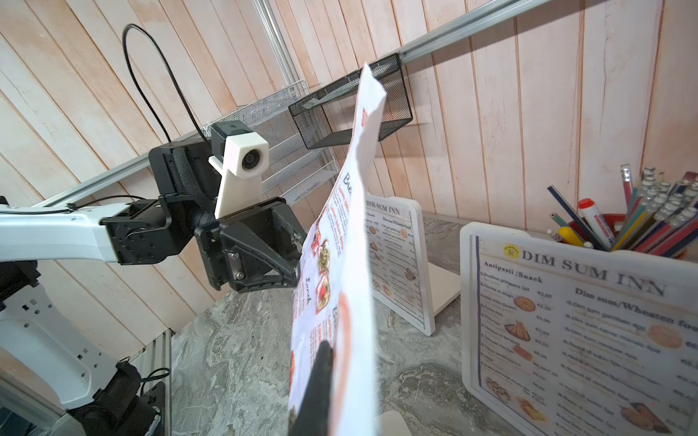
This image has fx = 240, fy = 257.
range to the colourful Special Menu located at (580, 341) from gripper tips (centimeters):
23.9
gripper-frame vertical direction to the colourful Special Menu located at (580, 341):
down
